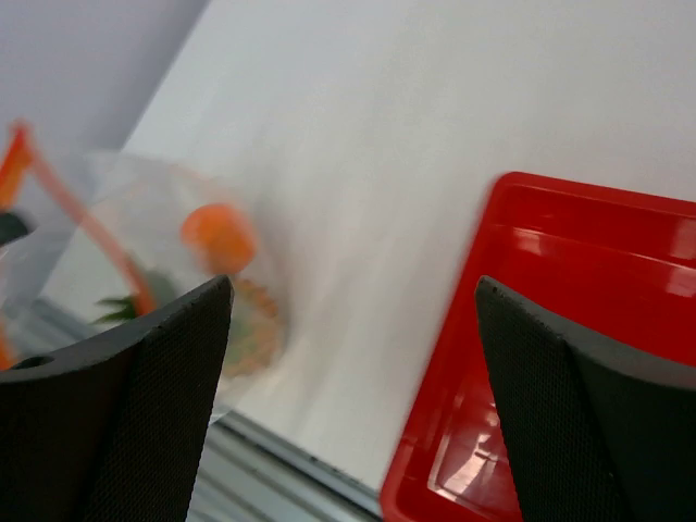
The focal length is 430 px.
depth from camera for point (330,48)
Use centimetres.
Approx. 61.9 cm

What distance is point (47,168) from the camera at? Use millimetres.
Approx. 629 mm

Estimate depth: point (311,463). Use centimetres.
Approx. 41.4 cm

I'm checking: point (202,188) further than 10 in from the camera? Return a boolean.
True

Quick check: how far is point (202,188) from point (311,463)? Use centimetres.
Approx. 40.2 cm

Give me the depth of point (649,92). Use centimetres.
Approx. 43.9 cm

